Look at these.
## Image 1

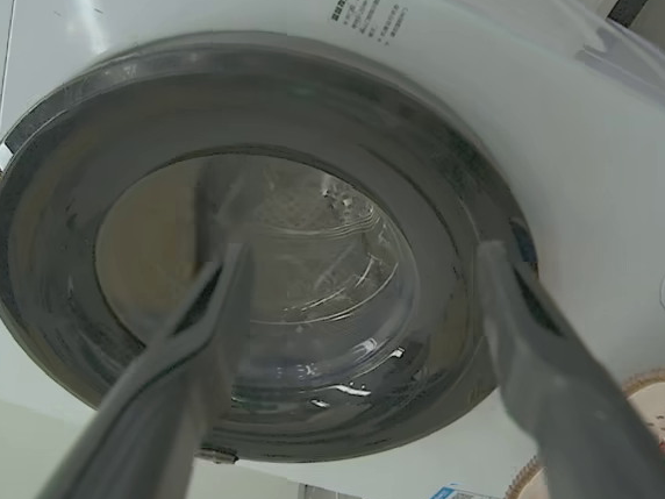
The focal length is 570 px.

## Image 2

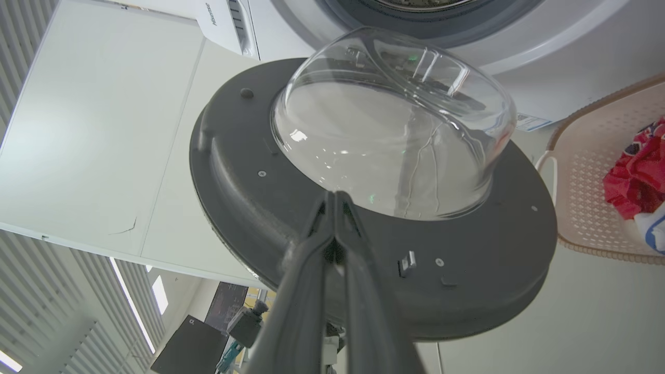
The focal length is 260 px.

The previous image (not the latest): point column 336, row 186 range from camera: 20.6 inches
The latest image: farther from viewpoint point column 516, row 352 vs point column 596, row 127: point column 516, row 352
